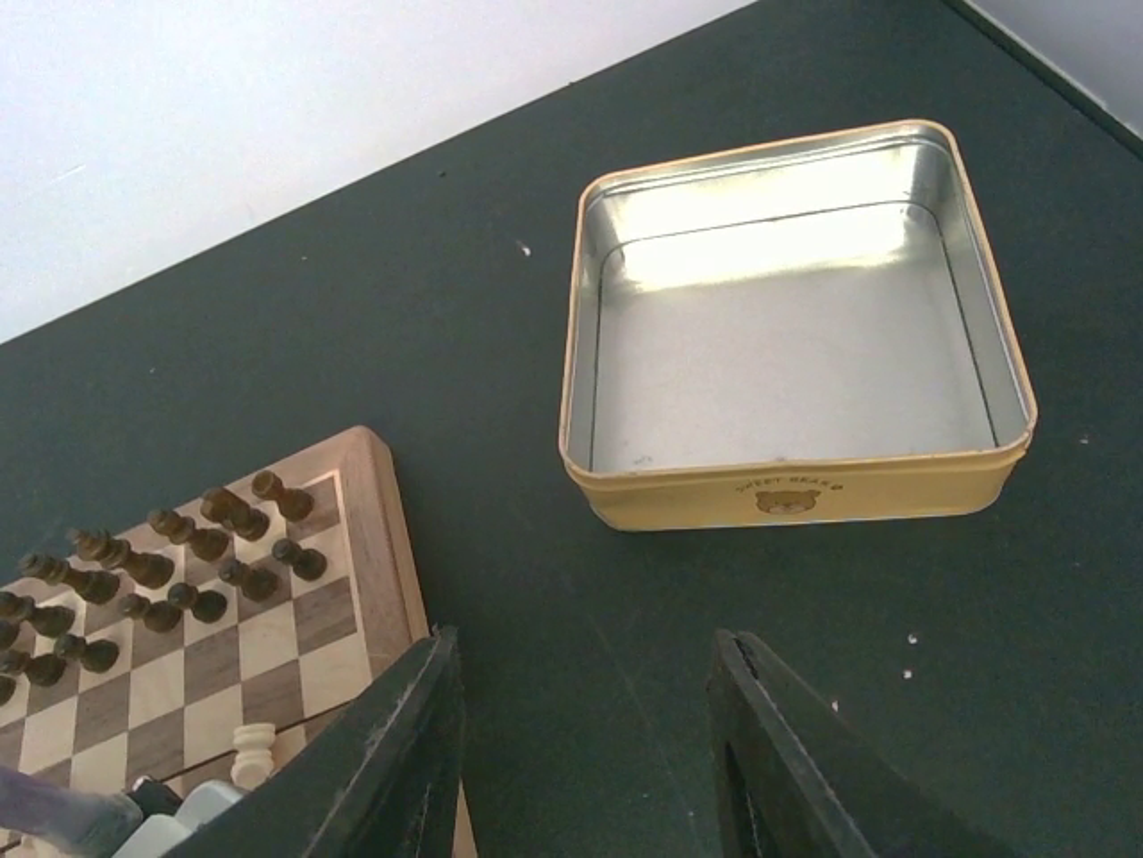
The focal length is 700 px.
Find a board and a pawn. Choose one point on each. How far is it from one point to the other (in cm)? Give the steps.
Board: pixel (283, 660), depth ≈ 32.1 cm
Pawn: pixel (204, 603), depth ≈ 33.8 cm
Gap across the image ≈ 5.0 cm
Depth gap = 33.8 - 32.1 = 1.7 cm
Straight-line distance = sqrt(gap across the image^2 + depth gap^2) = sqrt(5.0^2 + 1.7^2) = 5.3 cm
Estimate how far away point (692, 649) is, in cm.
29.7
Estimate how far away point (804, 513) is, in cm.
30.2
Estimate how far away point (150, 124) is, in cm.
49.1
